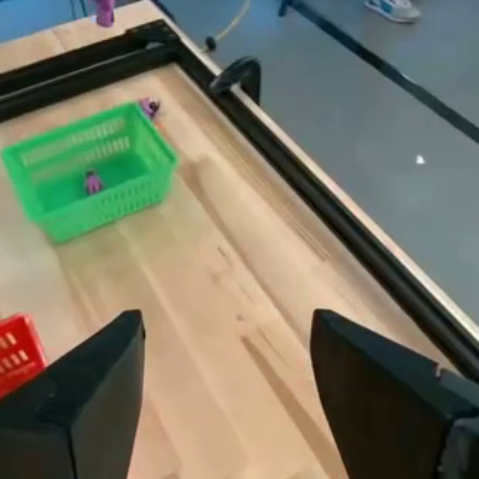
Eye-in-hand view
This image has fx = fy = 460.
1. Does the TCP fall short of the small purple trinket at column 91, row 179 after 10 inches along its heading? Return JSON.
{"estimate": true}
2. fingertips—the green basket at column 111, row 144 distance (inches)? Return JSON.
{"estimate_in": 17.6}
3. Which way is the small purple trinket at column 91, row 179 from the gripper, left or right? Return JSON.
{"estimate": "left"}
